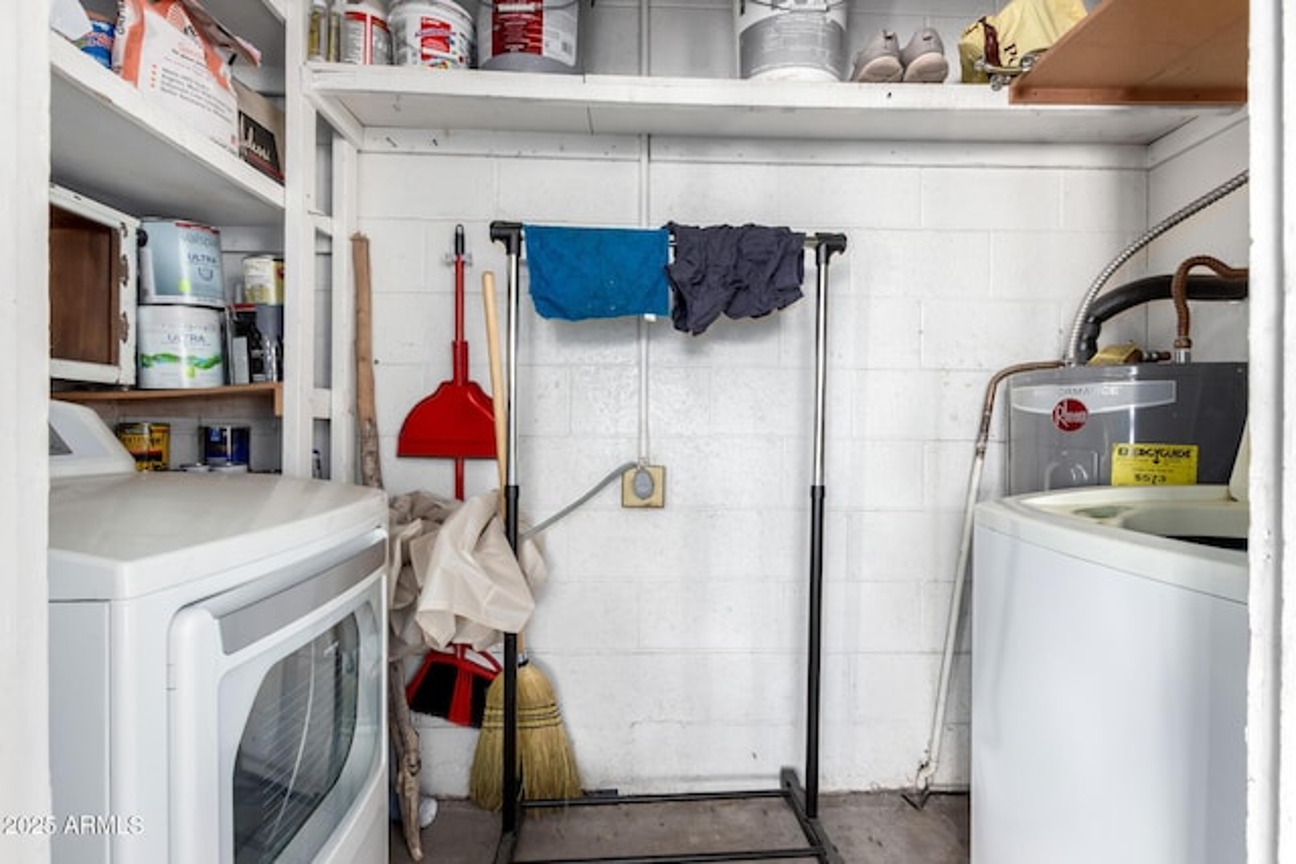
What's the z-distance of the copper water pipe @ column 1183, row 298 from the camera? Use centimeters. 188.6 cm
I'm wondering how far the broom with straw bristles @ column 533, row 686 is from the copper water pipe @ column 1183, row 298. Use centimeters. 184.6 cm
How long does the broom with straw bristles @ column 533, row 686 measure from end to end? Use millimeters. 1412 mm
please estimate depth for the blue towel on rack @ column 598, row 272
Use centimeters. 203.4 cm
